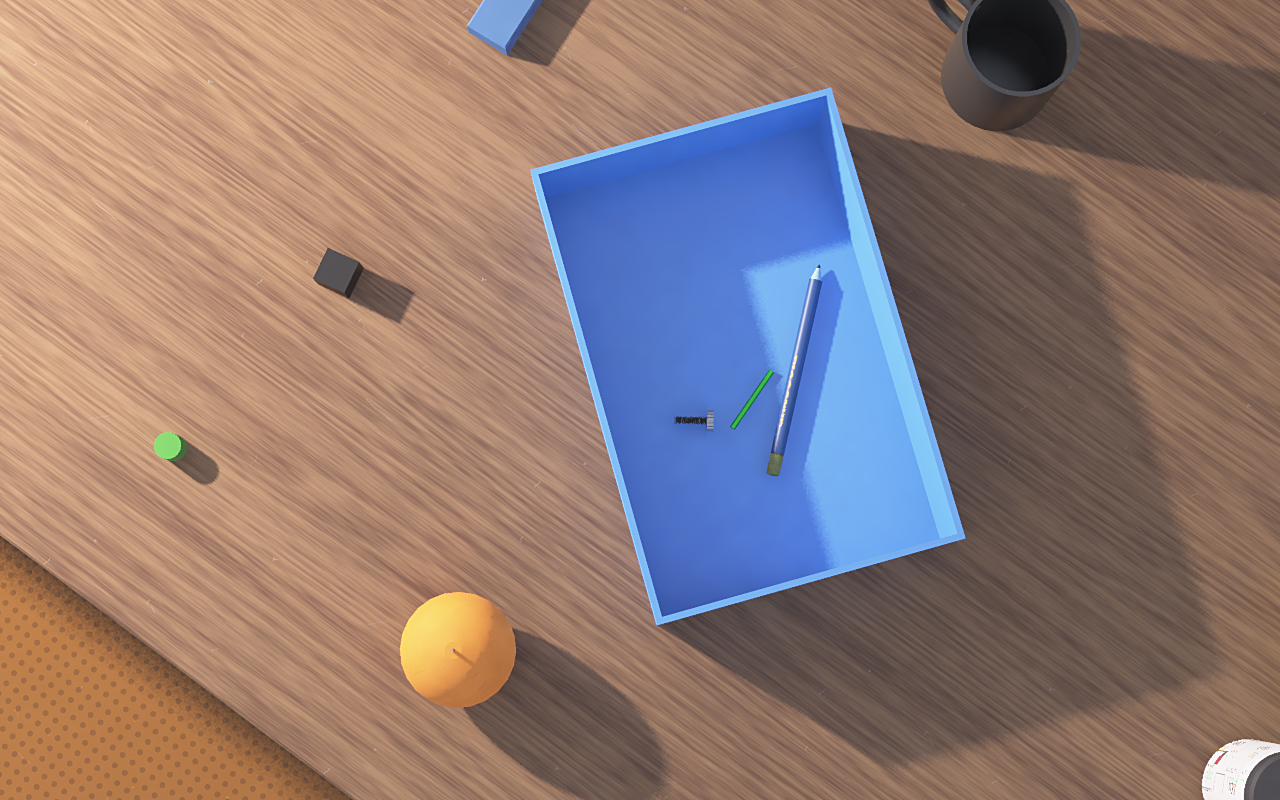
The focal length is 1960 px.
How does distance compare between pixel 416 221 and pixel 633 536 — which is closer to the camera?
pixel 633 536

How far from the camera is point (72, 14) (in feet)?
4.400

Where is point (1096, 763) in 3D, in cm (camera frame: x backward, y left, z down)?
(-128.3, -29.9, 23.8)

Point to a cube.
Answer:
[338, 273]

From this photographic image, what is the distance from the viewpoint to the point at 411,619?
4.094ft

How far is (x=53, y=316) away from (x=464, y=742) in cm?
39.7

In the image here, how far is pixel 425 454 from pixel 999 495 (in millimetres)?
383

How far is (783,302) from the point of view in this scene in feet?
4.314

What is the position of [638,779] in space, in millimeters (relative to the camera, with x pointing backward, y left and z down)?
(-1282, 1, 248)

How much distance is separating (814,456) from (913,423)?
0.072 metres

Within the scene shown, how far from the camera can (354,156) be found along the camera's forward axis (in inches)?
52.35

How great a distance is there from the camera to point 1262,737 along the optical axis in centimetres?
128.5

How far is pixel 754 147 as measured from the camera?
1327 mm

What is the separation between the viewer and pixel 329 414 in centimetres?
131.0

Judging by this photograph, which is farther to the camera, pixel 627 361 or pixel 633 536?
pixel 627 361

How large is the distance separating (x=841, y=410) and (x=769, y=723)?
21.2 centimetres

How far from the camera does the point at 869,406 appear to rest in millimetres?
1307
